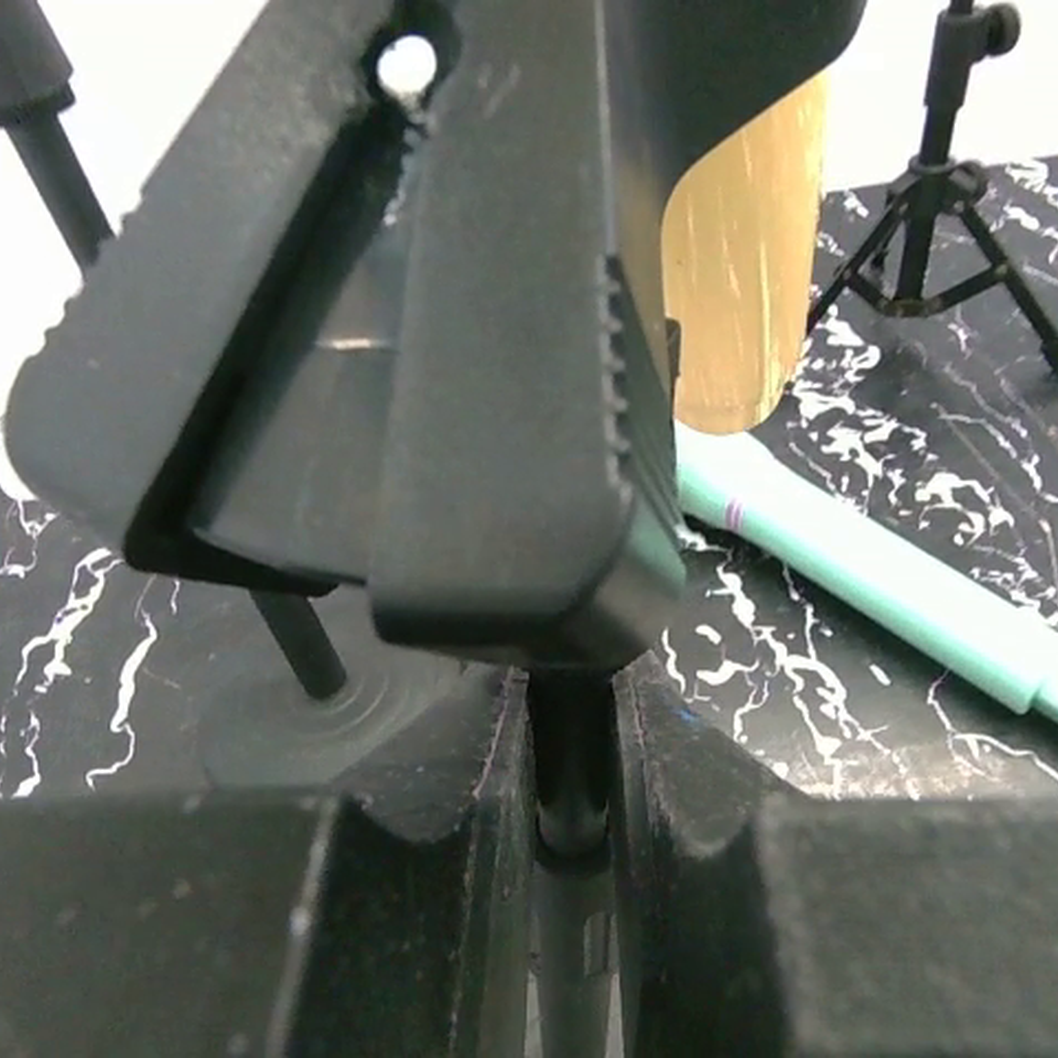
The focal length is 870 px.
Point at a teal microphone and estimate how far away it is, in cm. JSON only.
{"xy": [995, 644], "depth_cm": 30.9}
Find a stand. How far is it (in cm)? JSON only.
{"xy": [937, 188], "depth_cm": 42.4}
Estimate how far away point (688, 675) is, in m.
0.347
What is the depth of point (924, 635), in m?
0.324
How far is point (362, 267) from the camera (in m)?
0.069
